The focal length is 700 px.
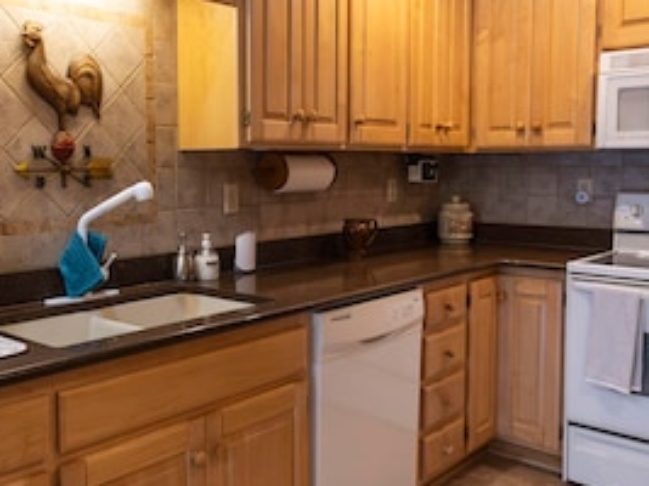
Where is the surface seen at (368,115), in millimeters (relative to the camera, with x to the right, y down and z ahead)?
(162, -511, 2798)

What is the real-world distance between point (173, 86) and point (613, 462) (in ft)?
7.26

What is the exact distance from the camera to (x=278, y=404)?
2032 mm

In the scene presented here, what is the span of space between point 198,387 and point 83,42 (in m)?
1.12

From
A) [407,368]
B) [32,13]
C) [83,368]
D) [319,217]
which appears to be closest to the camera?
[83,368]

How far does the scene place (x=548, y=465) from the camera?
3.14m

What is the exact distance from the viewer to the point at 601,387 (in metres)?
2.88

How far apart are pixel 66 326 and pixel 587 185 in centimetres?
254

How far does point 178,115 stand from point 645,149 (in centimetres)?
208

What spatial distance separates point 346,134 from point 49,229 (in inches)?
46.6

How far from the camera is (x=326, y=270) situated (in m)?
2.74

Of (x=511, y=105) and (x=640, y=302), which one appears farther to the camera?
(x=511, y=105)

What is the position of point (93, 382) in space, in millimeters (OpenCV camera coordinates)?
(-515, 307, 1517)

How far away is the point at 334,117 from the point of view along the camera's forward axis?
2.64 m

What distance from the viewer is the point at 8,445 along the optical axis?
1.36 meters

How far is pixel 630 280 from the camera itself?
277cm

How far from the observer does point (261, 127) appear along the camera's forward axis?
2.31 m

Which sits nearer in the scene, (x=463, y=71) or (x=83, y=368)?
(x=83, y=368)

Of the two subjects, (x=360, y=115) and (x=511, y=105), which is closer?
(x=360, y=115)

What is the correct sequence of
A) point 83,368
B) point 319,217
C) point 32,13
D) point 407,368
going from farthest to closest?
point 319,217
point 407,368
point 32,13
point 83,368

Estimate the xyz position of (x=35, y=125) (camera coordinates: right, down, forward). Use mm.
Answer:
(-860, -350, 1984)

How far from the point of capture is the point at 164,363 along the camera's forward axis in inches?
65.9

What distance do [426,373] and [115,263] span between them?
123 centimetres
